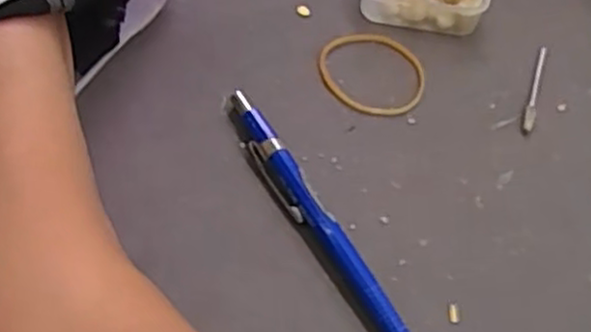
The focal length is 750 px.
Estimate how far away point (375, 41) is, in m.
0.312
